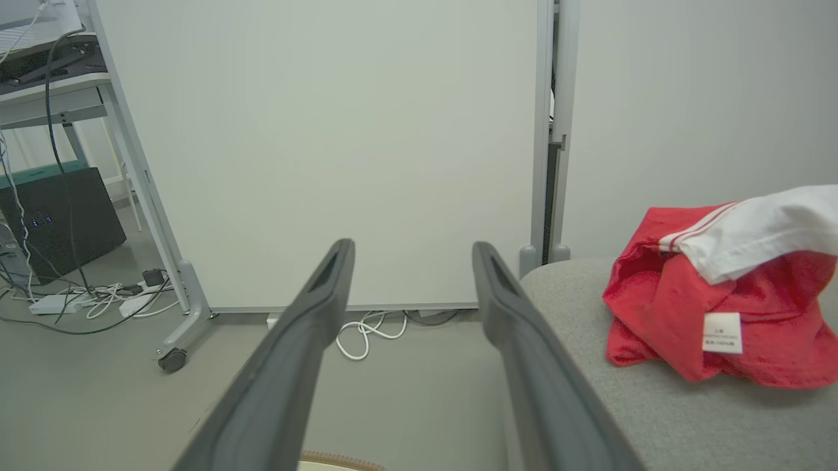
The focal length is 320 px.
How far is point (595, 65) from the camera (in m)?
0.623
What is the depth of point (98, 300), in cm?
121.2
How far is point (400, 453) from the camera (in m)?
0.591
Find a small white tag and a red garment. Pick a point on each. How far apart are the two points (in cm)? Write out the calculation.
Small white tag: at (723, 326), depth ~ 22.9 cm
Red garment: at (658, 296), depth ~ 26.7 cm
Difference across the image ~ 2.8 cm
Depth difference = 26.7 - 22.9 = 3.8 cm
Total distance = sqrt(difference across the image**2 + depth difference**2) = sqrt(2.8**2 + 3.8**2) = 4.7 cm
